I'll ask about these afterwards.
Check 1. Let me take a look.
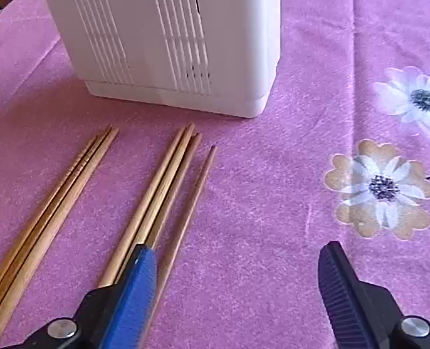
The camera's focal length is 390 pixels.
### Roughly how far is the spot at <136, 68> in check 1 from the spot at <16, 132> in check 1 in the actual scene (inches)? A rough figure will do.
approximately 4 inches

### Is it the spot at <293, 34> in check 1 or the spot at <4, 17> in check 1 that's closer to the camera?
the spot at <293, 34> in check 1

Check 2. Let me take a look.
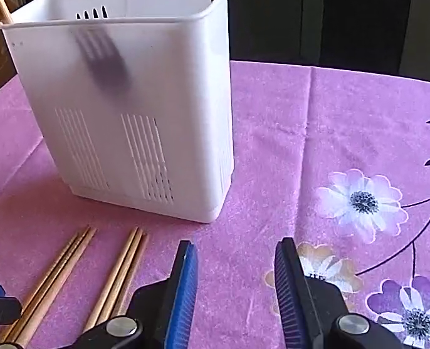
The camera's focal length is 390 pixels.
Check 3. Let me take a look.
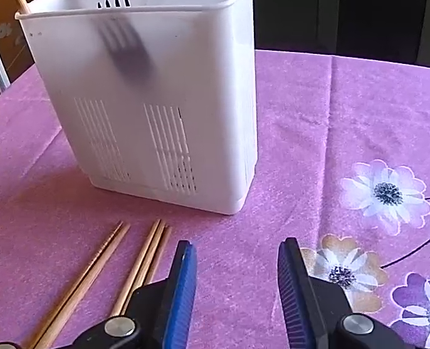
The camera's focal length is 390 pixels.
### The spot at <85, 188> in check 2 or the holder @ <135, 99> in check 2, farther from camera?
the spot at <85, 188> in check 2

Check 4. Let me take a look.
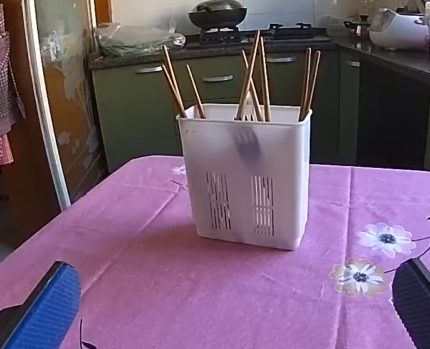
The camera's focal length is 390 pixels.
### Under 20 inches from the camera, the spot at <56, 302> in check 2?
yes

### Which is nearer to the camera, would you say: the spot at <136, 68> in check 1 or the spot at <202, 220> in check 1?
the spot at <202, 220> in check 1

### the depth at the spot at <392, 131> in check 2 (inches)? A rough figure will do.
approximately 14 inches

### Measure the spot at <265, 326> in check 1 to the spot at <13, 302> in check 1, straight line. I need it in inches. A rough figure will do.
approximately 5 inches

